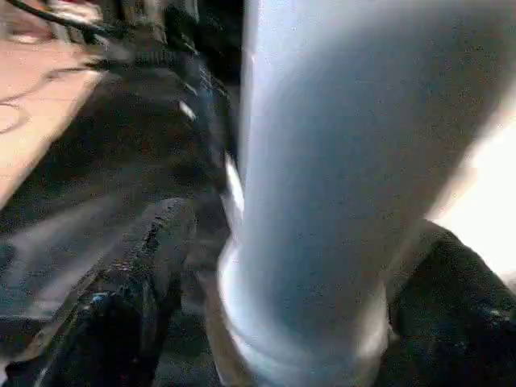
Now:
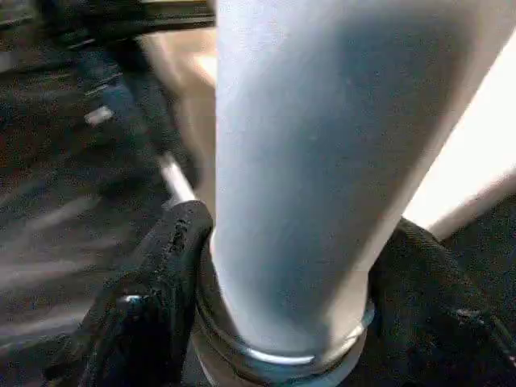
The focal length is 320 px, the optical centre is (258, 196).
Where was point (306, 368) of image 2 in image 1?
out of view
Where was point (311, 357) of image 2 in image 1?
out of view
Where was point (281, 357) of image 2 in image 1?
out of view
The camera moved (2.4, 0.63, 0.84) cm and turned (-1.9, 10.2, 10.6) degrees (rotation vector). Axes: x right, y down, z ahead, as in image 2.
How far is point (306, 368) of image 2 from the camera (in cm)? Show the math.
Match in image 1: out of view, so can't triangulate
Depth ≈ 7.8 cm
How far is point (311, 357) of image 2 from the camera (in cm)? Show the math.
Match in image 1: out of view, so can't triangulate
Depth ≈ 7.7 cm
